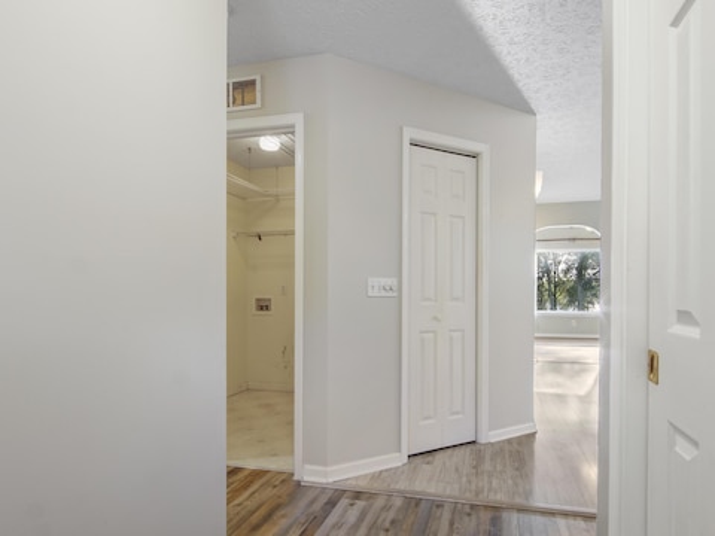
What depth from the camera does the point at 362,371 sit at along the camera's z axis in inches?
99.0

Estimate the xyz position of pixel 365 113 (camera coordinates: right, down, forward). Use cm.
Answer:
(6, -98, 254)

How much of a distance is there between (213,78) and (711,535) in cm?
170

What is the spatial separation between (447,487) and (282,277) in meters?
3.02

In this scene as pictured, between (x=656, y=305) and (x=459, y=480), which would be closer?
(x=656, y=305)

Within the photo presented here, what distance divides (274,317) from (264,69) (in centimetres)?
284

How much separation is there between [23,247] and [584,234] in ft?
28.9

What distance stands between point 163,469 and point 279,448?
6.51 ft

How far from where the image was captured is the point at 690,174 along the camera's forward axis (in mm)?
790

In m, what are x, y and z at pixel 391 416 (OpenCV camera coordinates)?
(0.23, 0.96, 2.59)

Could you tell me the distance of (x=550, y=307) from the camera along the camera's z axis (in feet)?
27.8

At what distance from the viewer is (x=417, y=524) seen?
75.9 inches

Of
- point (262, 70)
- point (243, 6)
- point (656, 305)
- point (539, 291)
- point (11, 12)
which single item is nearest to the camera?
point (11, 12)

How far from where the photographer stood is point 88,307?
91cm

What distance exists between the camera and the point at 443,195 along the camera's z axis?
2884mm

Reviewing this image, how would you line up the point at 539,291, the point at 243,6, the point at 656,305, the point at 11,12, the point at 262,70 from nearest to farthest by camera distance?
the point at 11,12 < the point at 656,305 < the point at 243,6 < the point at 262,70 < the point at 539,291

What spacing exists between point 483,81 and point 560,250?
21.3 feet

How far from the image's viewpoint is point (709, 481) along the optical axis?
0.73 metres

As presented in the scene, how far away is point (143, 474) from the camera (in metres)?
1.05

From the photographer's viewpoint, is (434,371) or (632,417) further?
(434,371)

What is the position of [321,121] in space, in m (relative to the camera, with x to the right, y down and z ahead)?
(-0.21, -0.89, 2.45)

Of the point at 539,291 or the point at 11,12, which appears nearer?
the point at 11,12

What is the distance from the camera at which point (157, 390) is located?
1.10m
